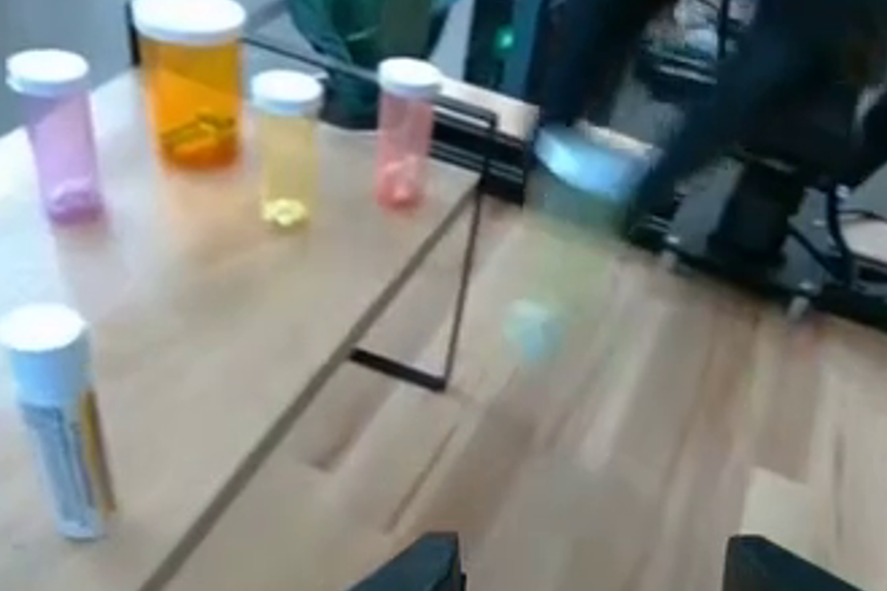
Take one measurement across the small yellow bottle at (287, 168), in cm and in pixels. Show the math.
Actual span ≈ 6.6 cm
Edges: (287, 71), (287, 228)
Span in the image = 228 - 71 = 157 px
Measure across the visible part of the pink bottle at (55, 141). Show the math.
Actual span ≈ 6.7 cm
Edges: (45, 48), (64, 223)
Span in the image = sqrt((64 - 45)^2 + (223 - 48)^2) = 176 px
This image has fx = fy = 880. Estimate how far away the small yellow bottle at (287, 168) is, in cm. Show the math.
Depth = focal length * actual span / span in the image = 880 * 6.6 / 157 = 37.0 cm
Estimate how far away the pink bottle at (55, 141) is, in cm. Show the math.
Depth = focal length * actual span / span in the image = 880 * 6.7 / 176 = 33.5 cm
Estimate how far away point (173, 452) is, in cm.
28.3
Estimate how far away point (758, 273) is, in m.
0.689
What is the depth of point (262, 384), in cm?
31.4
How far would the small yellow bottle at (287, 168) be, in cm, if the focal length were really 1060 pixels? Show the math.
Depth = focal length * actual span / span in the image = 1060 * 6.6 / 157 = 44.6 cm
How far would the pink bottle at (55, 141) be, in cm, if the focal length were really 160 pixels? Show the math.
Depth = focal length * actual span / span in the image = 160 * 6.7 / 176 = 6.1 cm
